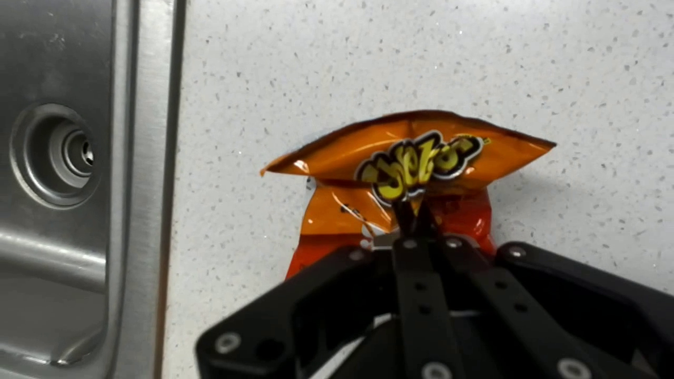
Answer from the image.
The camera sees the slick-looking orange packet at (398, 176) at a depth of 0.146m.
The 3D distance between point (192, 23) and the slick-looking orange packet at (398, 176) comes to 0.167m.
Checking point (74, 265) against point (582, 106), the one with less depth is point (582, 106).
